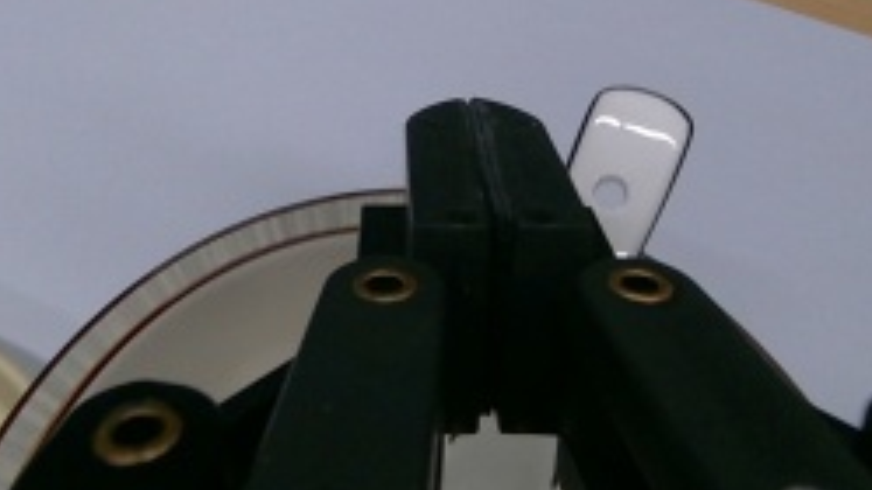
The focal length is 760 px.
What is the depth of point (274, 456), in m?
0.053
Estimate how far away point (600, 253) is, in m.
0.082
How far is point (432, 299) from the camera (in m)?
0.072
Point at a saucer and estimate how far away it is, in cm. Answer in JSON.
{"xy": [187, 285], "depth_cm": 12.8}
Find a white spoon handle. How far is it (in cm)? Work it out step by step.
Pixel: (628, 166)
Edge pixels: (572, 147), (670, 186)
Span in pixels = sqrt((670 - 572)^2 + (186 - 147)^2) = 105 px
Real span: about 1.8 cm
Distance from the camera = focal length * real span / span in pixels = 760 * 1.8 / 105 = 13.0 cm
